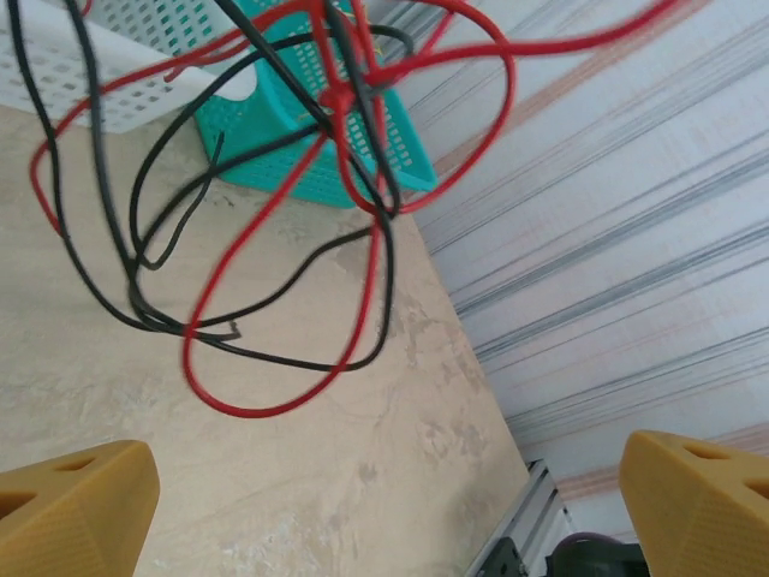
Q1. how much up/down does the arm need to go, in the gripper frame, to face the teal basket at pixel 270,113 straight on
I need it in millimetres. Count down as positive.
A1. -38

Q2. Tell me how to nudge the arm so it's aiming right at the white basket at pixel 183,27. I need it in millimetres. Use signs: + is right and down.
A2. [-143, -92]

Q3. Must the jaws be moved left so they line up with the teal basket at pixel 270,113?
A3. Yes.

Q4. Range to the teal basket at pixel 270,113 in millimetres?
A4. 318

